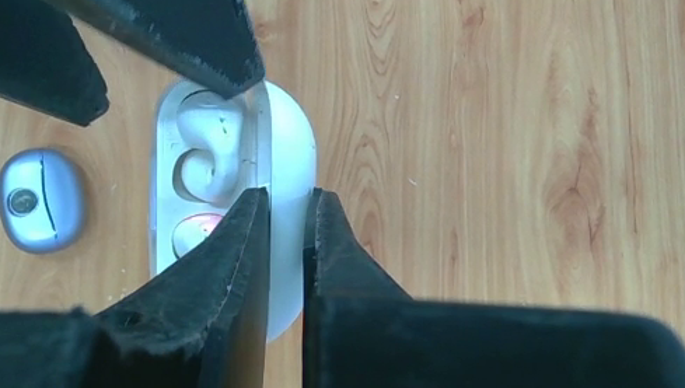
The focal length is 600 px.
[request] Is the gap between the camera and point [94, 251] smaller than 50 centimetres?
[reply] Yes
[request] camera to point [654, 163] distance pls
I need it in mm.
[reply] 523 millimetres
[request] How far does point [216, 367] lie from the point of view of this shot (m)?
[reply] 0.063 metres
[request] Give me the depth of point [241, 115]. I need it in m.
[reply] 0.138 metres
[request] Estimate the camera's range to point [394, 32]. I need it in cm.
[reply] 45.6 centimetres
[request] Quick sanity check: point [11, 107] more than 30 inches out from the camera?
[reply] No
